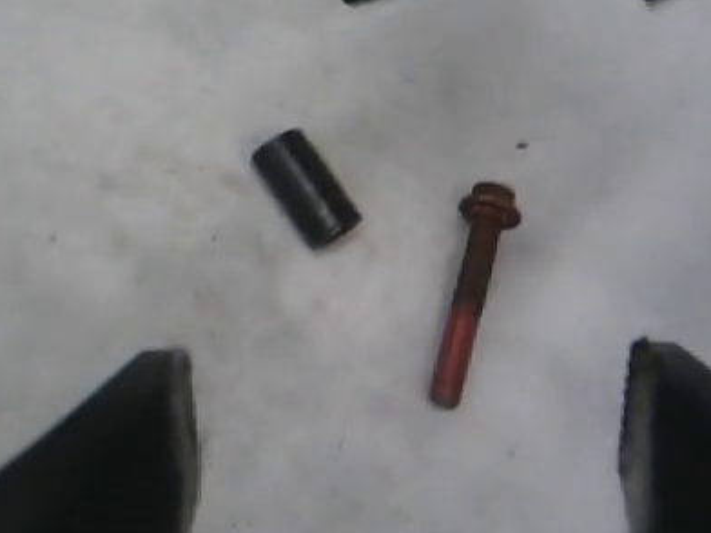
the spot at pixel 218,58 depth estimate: 27 cm
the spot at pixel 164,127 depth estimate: 25 cm
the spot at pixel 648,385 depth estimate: 11 cm
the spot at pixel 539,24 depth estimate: 32 cm
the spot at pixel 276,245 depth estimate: 25 cm
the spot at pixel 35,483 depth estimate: 9 cm
